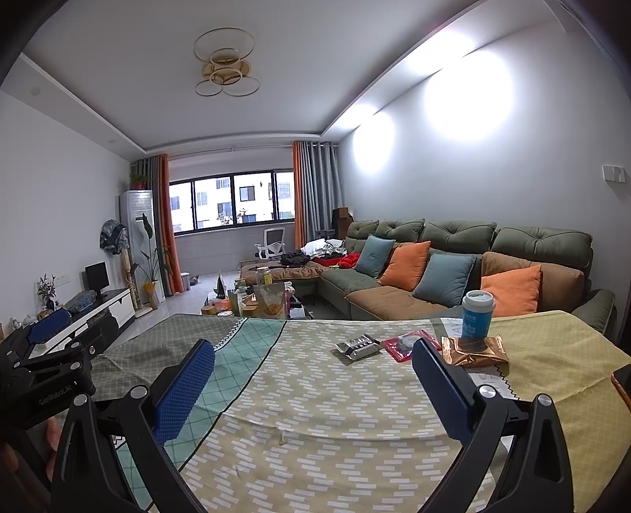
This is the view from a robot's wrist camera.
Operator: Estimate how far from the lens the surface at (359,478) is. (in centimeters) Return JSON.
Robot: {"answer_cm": 14.0}
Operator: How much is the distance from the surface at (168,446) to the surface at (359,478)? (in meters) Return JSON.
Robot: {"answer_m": 0.183}
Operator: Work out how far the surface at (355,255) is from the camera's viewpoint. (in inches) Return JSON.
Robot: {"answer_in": 101.6}
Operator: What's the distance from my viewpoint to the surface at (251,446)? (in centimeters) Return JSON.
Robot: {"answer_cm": 18.0}
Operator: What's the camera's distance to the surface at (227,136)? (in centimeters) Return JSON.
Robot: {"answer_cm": 294.9}
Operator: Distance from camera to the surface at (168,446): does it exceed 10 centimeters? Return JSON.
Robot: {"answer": true}
